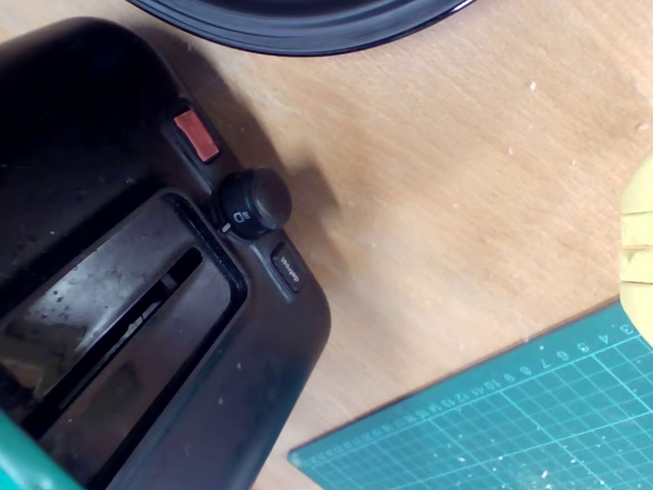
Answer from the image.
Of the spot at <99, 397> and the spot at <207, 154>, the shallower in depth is the spot at <99, 397>.
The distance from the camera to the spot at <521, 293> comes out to 12.1in.
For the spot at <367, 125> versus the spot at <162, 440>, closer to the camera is the spot at <162, 440>.
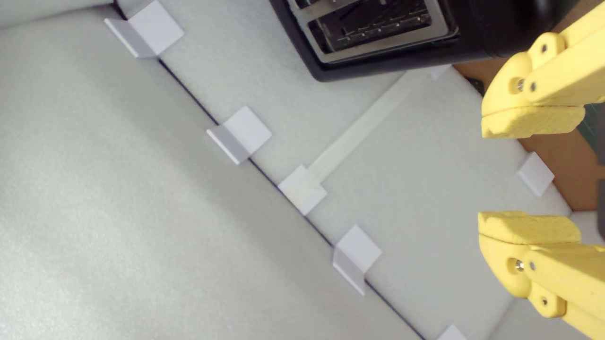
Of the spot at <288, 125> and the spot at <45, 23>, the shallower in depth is the spot at <45, 23>.
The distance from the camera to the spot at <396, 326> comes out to 24.5in.
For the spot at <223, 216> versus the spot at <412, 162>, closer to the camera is the spot at <223, 216>.
